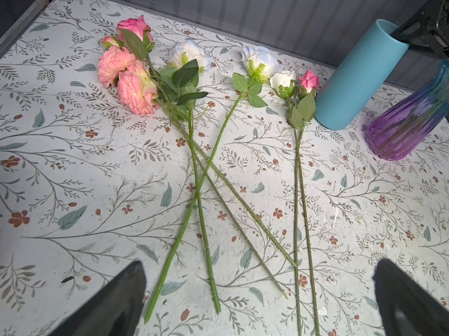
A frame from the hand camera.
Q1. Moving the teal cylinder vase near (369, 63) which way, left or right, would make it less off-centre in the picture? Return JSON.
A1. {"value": "left"}

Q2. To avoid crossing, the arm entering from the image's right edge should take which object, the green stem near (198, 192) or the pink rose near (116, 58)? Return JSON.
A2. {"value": "the green stem"}

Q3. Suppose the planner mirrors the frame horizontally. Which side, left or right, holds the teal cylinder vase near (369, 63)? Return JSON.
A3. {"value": "left"}

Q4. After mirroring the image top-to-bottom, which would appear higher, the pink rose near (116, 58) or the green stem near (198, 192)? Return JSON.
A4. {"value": "the green stem"}

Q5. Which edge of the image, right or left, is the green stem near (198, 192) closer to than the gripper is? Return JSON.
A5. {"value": "left"}

